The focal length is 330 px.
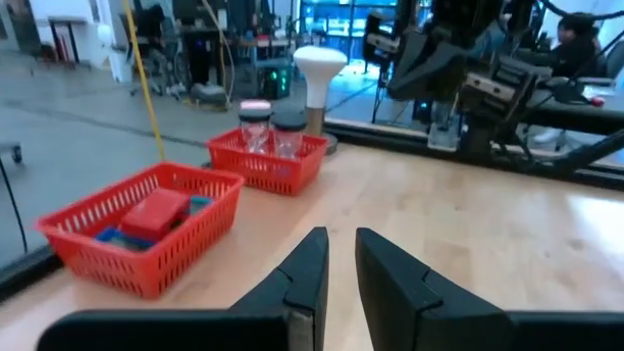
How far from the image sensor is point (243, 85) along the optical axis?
13.950 ft

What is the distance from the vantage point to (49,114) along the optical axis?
3483mm

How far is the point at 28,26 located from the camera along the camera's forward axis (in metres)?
4.950

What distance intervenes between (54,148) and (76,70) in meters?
3.473

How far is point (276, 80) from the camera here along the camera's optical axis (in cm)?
439.0

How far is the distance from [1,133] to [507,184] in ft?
12.806

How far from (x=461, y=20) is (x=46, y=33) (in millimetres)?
6672

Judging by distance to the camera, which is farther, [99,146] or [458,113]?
[99,146]

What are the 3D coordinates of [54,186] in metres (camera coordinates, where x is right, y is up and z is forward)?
(-1.649, -0.068, 2.078)

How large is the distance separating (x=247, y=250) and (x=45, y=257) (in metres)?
0.172

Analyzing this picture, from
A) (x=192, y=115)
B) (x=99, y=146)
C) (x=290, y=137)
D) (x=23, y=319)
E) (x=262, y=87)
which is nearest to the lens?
(x=23, y=319)

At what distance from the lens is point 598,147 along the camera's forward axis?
0.517m

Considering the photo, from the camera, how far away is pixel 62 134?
9.772ft

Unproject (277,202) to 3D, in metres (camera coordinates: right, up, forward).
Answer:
(-0.044, -0.035, 0.424)

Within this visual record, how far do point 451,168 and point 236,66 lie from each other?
399.3cm

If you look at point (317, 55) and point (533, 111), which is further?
point (533, 111)

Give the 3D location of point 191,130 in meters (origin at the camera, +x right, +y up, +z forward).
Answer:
(-1.206, 0.451, 3.284)

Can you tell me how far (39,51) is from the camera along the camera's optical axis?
509.7cm

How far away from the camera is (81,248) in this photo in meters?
0.246

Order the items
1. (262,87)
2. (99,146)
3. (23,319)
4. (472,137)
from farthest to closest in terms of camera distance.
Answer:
(262,87), (99,146), (472,137), (23,319)

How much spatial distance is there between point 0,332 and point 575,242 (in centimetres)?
54.0

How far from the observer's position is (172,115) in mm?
3702

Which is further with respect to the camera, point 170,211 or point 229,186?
point 229,186
